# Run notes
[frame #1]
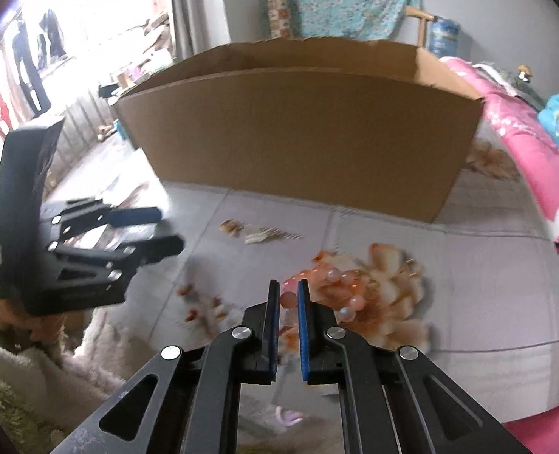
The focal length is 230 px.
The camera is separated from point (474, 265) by 131 mm.
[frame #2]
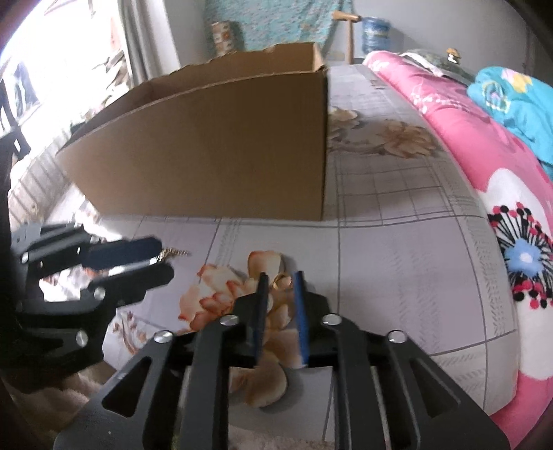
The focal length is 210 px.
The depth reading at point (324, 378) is 97 mm.
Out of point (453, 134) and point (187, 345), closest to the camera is point (187, 345).
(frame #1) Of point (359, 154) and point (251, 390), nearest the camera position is point (251, 390).
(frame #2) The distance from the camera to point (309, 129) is 100 mm.
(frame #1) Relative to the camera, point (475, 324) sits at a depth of 105 mm.
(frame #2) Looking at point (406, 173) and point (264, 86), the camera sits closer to point (264, 86).
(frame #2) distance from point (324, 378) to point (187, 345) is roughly 79 mm
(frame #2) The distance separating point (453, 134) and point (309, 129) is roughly 253 mm.
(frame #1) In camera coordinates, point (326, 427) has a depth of 94 mm.
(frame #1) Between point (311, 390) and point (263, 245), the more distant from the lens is point (263, 245).
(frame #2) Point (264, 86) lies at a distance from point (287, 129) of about 27 mm.
